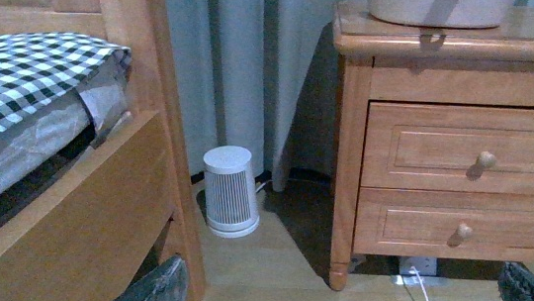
Quick one: lateral offset from the jaws to the checked pillow seen at <45, 70>? Use millimeters. Reply in plain English. Answer: 258 mm left or so.
How far does the hand need to go straight ahead to be even with the checked pillow seen at <45, 70>? Use millimeters. Reply in plain English. Answer: That'd be 304 mm.
